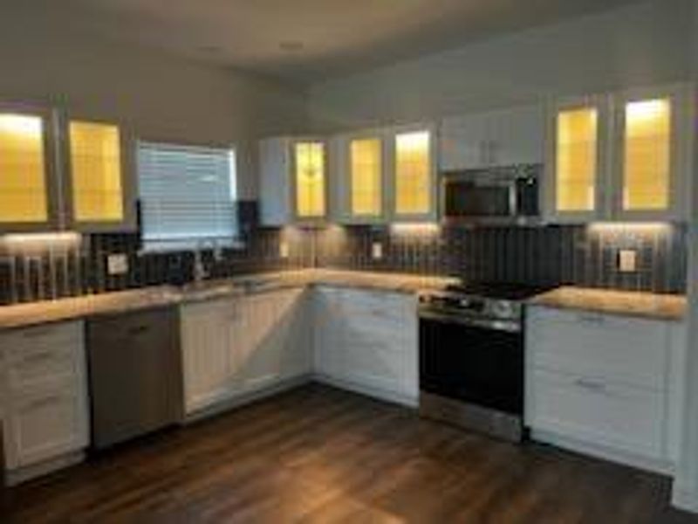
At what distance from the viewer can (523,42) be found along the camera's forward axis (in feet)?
12.9

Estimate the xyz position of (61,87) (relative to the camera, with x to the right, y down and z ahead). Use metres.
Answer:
(-1.95, -1.18, 3.64)

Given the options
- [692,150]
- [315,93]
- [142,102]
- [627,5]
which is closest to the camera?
[692,150]

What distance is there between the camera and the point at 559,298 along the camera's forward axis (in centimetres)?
342

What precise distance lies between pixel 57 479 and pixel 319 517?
1598 mm

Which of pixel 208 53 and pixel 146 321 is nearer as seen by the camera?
pixel 146 321

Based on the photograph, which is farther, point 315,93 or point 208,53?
point 315,93

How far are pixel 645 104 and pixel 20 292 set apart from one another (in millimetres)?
4044

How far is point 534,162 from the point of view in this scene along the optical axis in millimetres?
3562

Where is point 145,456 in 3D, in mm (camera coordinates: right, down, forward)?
(-1281, 1221, 3379)

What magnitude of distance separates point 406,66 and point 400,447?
3100 mm

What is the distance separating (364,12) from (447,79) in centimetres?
120

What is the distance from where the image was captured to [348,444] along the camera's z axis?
3.50 meters

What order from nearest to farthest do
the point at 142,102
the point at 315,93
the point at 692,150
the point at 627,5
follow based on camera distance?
1. the point at 692,150
2. the point at 627,5
3. the point at 142,102
4. the point at 315,93

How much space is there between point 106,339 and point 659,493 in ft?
10.7

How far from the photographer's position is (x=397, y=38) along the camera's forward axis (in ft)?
13.0

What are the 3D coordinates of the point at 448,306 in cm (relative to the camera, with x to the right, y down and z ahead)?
(69, 31, 373)

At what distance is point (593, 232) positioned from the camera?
12.1ft

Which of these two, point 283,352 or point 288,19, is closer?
point 288,19

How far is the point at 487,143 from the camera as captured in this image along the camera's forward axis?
3.77 meters

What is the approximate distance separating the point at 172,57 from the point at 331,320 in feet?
8.11

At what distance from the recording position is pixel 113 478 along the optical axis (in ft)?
10.2

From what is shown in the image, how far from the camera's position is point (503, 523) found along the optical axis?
259 cm
